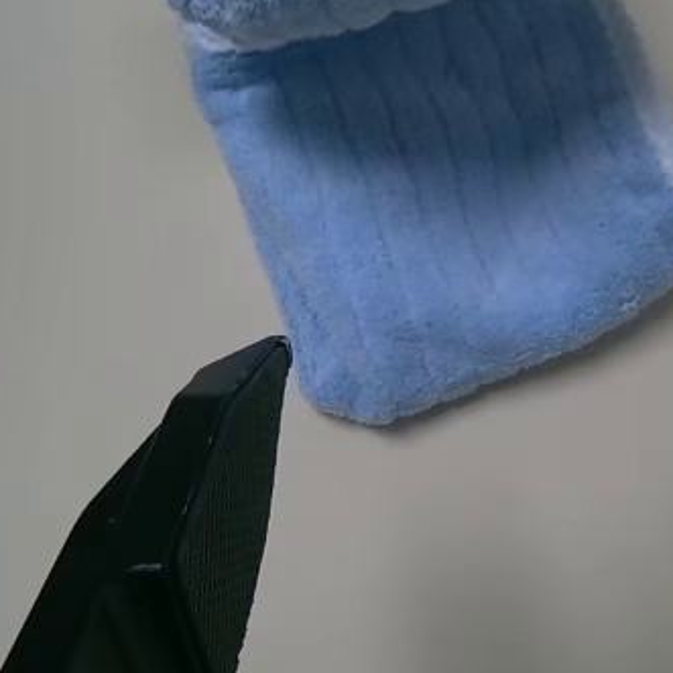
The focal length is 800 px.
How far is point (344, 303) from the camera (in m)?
0.24
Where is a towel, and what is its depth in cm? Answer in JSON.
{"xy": [442, 218], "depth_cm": 24.3}
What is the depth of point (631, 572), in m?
0.25
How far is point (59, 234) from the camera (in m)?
0.27
